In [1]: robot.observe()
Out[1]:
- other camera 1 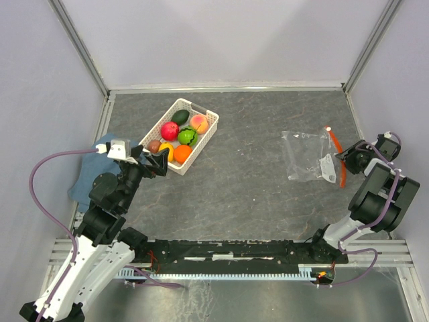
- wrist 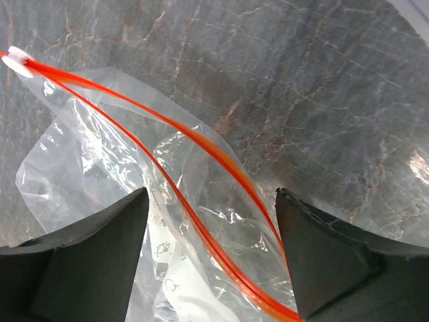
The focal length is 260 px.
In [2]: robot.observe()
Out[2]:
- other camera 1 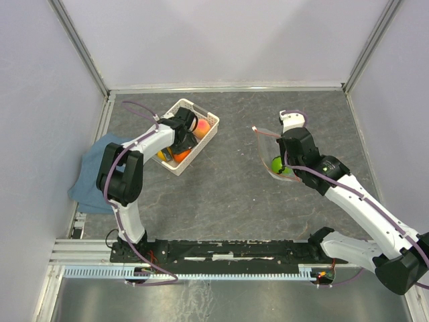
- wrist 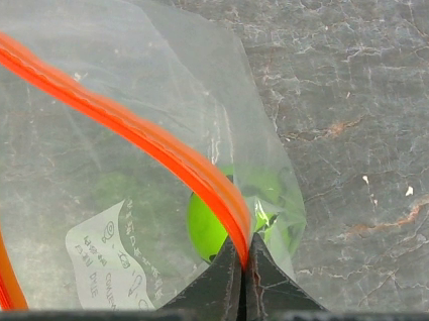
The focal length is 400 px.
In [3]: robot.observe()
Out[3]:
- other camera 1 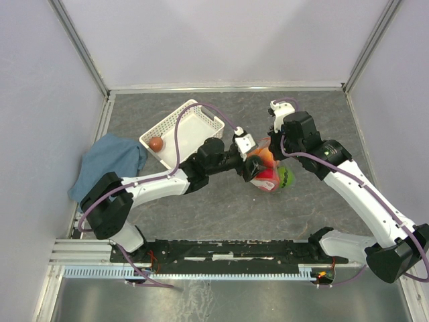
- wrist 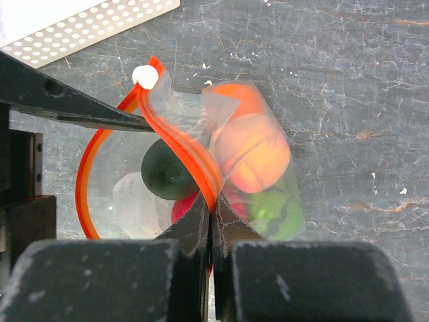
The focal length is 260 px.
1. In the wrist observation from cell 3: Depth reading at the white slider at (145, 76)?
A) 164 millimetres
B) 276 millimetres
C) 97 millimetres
A
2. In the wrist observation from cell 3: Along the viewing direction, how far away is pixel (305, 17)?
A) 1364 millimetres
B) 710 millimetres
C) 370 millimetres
C
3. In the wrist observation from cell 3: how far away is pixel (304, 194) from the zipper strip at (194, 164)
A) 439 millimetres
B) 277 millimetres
B
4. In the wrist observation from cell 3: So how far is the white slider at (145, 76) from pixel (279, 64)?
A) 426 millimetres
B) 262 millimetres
B
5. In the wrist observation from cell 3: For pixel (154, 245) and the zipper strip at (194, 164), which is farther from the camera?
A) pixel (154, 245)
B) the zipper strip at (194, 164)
B
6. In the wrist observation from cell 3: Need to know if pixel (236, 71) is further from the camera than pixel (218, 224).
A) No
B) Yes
B
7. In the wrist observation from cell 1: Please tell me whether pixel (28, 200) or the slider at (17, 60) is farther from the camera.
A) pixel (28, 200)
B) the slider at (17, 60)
A
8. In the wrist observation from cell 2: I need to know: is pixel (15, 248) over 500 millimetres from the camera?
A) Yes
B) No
B
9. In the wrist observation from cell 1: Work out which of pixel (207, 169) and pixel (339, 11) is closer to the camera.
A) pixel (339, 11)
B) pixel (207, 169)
A
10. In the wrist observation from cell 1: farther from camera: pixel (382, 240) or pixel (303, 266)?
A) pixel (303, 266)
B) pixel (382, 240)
A
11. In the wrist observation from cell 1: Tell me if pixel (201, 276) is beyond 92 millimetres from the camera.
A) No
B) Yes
B
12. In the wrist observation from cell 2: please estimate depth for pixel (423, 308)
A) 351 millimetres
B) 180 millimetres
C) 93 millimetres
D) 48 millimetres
A
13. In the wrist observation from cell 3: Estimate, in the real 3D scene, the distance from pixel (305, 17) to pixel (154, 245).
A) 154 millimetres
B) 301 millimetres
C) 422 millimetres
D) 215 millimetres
C
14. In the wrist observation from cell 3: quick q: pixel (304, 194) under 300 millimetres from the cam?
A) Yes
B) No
B
